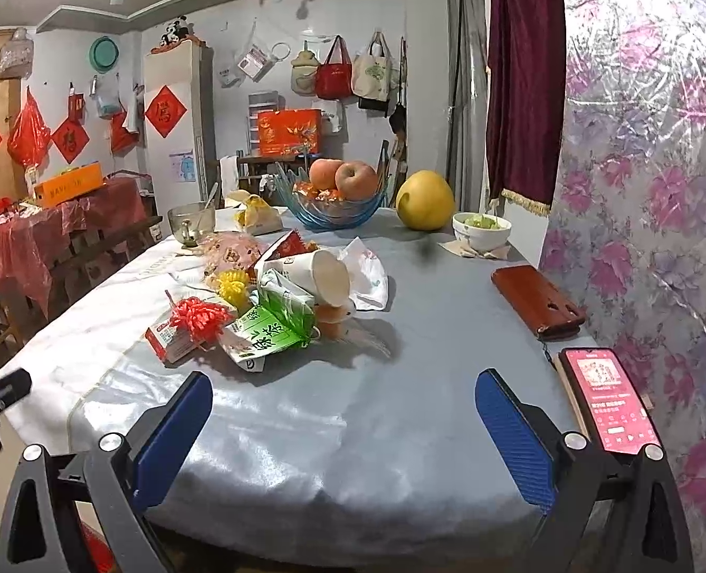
How far is pixel 282,224 from me, looking through this camera? Use mm. Just the number.
Answer:
768
Between pixel 309,78 and pixel 266,493, which is at greater depth?
Answer:
pixel 309,78
Do you think pixel 281,25 or pixel 490,267 is closer to the camera?
Answer:
pixel 490,267
Camera distance of pixel 472,457? Use mm. Just the number.
Answer:
217
From where this photo was taken, how far away is pixel 460,179? Use mm. Just the number.
Answer:
2706
